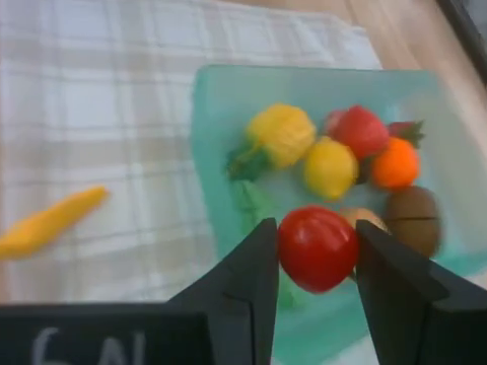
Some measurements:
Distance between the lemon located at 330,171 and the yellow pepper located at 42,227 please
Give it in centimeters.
Roughly 19.0 cm in a straight line.
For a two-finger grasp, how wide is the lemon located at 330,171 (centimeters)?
It measures about 4.4 cm.
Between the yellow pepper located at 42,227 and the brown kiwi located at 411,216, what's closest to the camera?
the yellow pepper
